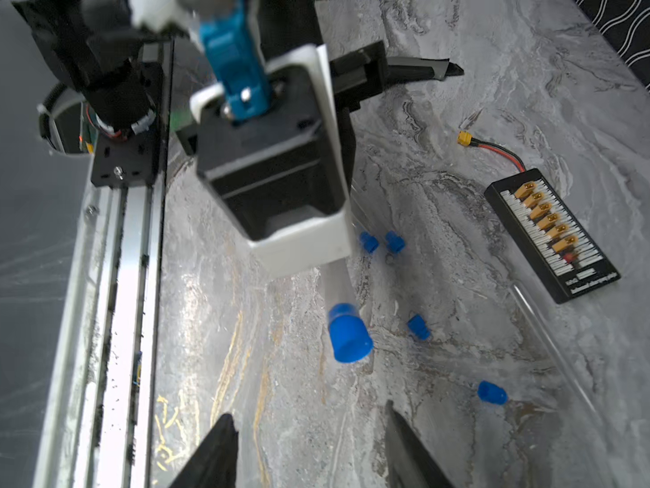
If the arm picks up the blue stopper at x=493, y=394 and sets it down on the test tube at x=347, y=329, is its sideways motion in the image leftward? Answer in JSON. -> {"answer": "yes"}
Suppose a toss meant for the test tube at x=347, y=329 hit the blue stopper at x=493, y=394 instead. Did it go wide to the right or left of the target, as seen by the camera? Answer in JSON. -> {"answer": "right"}
